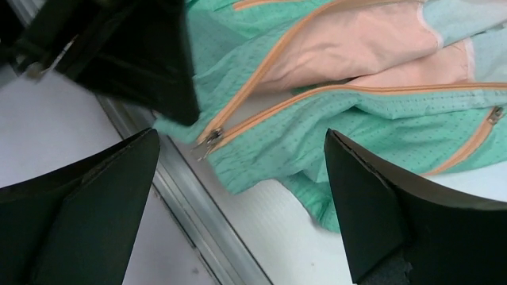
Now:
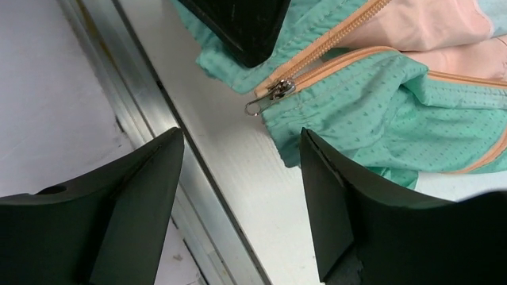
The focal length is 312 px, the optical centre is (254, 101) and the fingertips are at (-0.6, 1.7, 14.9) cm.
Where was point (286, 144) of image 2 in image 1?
[228, 177]
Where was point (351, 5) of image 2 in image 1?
[247, 72]
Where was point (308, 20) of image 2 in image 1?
[222, 88]
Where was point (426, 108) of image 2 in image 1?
[394, 120]
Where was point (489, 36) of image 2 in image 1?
[441, 47]
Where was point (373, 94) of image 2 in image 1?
[290, 132]
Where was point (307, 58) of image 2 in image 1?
[227, 112]
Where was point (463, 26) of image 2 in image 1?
[404, 46]
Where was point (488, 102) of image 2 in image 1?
[457, 105]
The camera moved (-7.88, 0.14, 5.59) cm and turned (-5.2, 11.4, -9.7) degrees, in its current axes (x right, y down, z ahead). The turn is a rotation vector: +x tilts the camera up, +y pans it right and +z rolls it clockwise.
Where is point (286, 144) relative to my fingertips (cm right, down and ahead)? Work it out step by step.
Match in image 1: (228, 177)
Lens distortion: small
With the camera's turn undone = (228, 177) rotated by (5.2, -11.4, 9.7) degrees = (154, 139)
Shift in x = 154 - 286 = -132 px
Pixels from centre = 154 - 254 = -100 px
Depth = (focal length * move right - pixels from centre * move ahead) / shift = (312 * (-7.88) - (-100) * 5.59) / (-132) = (-2458.56 - (-559)) / (-132) = -1899.56 / (-132) = 14.4 cm
Right of the camera = (x - centre x) * depth / focal length = (286 - 254) * 14.4 / 312 = 1.5 cm
Down from the camera = (y - centre y) * depth / focal length = (144 - 101) * 14.4 / 312 = 2.0 cm
From the fingertips = (right, down, depth) - fingertips = (1.5, 2.0, 14.4) - (-0.6, 1.7, 14.9) = (2.1, 0.3, -0.5) cm
Between the fingers? maybe
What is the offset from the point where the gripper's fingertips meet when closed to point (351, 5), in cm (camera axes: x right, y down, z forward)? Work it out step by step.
Match in image 1: (247, 72)
Lens distortion: small
With the camera's turn undone = (247, 72) rotated by (5.2, -11.4, 9.7) degrees = (191, 36)
Shift in x = 191 - 351 = -160 px
Pixels from centre = 191 - 254 = -63 px
Depth = (focal length * move right - pixels from centre * move ahead) / shift = (312 * (-7.88) - (-63) * 5.59) / (-160) = (-2458.56 - (-352.17)) / (-160) = -2106.39 / (-160) = 13.2 cm
Right of the camera = (x - centre x) * depth / focal length = (351 - 254) * 13.2 / 312 = 4.1 cm
Down from the camera = (y - centre y) * depth / focal length = (5 - 101) * 13.2 / 312 = -4.1 cm
From the fingertips = (right, down, depth) - fingertips = (4.1, -4.1, 13.2) - (-0.6, 1.7, 14.9) = (4.7, -5.8, -1.7) cm
Between the fingers? no
